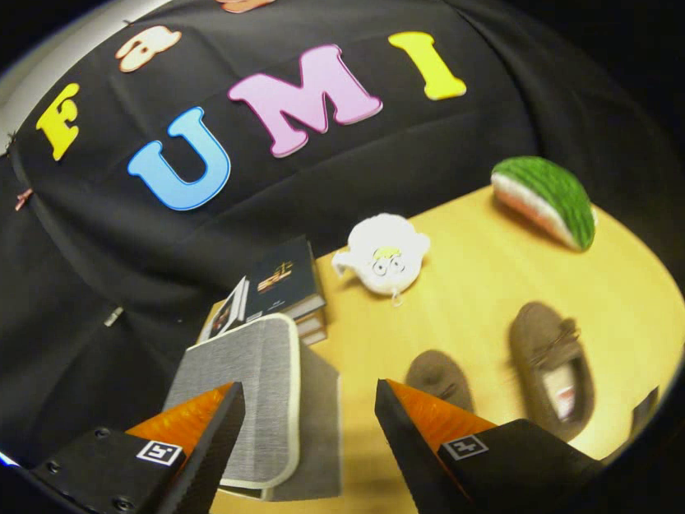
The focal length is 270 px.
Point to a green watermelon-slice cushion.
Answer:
[548,200]

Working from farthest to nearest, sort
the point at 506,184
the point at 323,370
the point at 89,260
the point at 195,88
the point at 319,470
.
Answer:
the point at 89,260
the point at 195,88
the point at 506,184
the point at 323,370
the point at 319,470

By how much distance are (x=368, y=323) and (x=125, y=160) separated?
0.92 metres

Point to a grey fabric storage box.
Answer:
[264, 397]

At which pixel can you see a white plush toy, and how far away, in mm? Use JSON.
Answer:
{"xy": [386, 255], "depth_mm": 502}

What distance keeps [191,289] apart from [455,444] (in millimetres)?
1091

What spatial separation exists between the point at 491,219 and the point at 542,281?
0.26m

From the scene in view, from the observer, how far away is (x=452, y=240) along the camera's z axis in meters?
0.60

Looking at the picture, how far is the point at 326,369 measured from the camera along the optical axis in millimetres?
378

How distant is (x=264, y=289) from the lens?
0.55 metres

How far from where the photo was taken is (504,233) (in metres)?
0.52

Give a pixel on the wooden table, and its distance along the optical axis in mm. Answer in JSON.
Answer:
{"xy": [486, 298], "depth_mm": 420}

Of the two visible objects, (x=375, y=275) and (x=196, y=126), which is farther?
(x=196, y=126)

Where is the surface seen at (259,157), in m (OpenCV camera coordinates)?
(-0.230, -0.334, 0.704)

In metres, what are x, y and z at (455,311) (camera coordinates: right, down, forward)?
(0.200, 0.104, 0.434)

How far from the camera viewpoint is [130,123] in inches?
21.42

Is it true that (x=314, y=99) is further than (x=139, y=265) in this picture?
No

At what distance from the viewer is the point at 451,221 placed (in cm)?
65.8

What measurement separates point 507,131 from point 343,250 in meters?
0.78

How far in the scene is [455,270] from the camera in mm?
514

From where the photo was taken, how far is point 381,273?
1.642 ft
